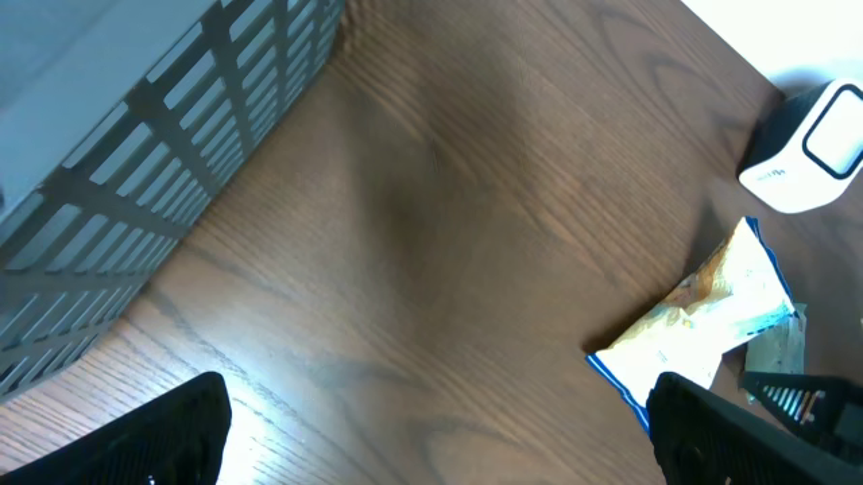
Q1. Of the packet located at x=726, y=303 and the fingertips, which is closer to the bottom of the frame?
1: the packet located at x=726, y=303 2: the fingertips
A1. 2

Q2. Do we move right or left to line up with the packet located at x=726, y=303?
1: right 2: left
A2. 1

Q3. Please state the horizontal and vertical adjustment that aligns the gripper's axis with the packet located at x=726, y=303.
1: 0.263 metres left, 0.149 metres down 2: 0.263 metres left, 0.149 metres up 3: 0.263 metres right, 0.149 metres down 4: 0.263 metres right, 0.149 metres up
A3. 3

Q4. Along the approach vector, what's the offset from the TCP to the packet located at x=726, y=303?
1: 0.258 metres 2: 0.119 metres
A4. 1

